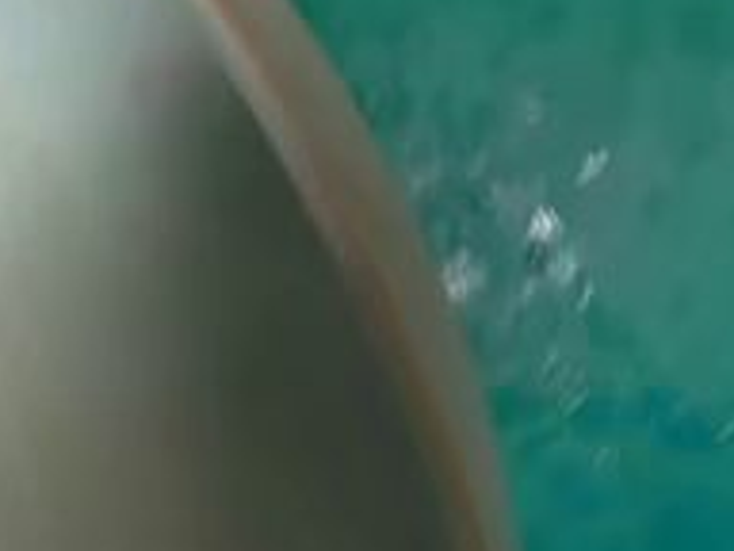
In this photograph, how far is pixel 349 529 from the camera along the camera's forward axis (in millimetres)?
115

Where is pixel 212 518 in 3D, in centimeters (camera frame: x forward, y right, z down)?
(12.3, -1.4, 2.3)

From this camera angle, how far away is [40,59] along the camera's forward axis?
0.392 feet

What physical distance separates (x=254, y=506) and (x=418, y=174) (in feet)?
0.426

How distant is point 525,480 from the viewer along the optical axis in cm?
24.0

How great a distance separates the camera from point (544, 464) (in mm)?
240

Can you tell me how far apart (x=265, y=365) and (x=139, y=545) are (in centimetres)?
2.5

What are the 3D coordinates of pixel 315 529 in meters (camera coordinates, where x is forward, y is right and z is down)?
(0.117, -0.004, 0.023)

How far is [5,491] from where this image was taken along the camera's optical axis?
0.437ft

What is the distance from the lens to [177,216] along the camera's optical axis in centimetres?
11.6

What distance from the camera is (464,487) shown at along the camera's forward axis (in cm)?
10.4

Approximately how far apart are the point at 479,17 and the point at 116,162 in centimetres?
13.8

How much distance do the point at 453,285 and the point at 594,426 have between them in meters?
0.039

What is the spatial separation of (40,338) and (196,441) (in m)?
0.019

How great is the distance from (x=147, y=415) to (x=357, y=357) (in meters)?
0.025

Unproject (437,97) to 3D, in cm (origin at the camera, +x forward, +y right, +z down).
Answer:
(24.2, 1.4, -3.5)

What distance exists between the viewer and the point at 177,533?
125mm

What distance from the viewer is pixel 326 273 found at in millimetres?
110
